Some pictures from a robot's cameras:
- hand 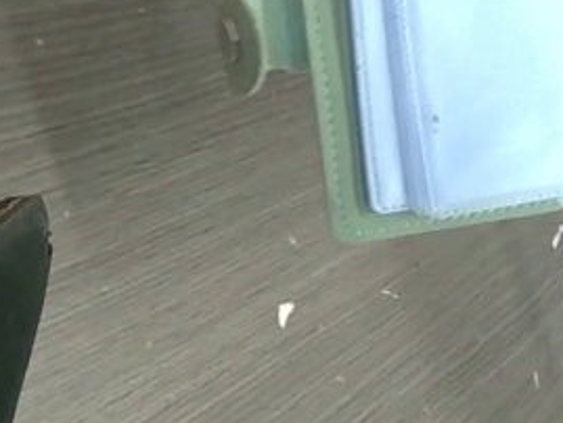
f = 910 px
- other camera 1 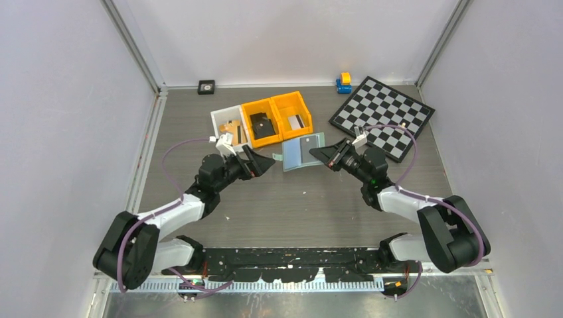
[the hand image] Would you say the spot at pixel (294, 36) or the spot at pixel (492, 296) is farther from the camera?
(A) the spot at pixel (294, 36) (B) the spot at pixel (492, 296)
B
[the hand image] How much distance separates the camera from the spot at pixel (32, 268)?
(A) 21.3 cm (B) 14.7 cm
B
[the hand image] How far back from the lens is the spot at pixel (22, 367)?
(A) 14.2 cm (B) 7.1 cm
A
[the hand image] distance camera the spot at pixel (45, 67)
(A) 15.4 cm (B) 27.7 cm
B
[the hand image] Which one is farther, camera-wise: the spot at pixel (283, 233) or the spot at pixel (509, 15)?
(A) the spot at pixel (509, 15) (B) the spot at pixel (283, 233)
B
